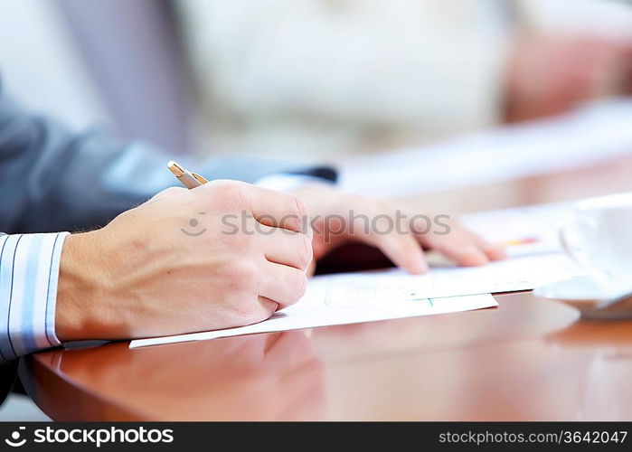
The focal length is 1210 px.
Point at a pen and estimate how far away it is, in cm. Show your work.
Pixel: (185, 175)
Edge pixels: (166, 164), (201, 184)
Span in pixels = sqrt((201 - 166)^2 + (184 - 164)^2) = 40 px
Actual span ≈ 1.7 cm
Depth = focal length * actual span / span in pixels = 1210 * 1.7 / 40 = 51.4 cm
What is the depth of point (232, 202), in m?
0.492
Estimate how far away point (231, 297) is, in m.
0.481
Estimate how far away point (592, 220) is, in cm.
46.4
